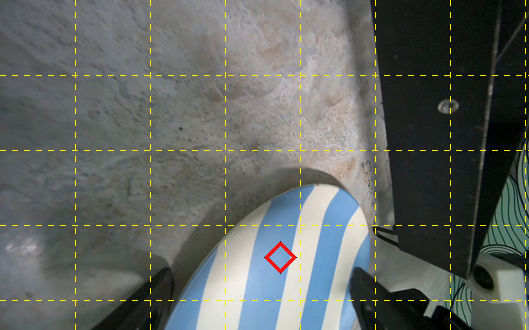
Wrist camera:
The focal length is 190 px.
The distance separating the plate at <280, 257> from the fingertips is 41 mm.
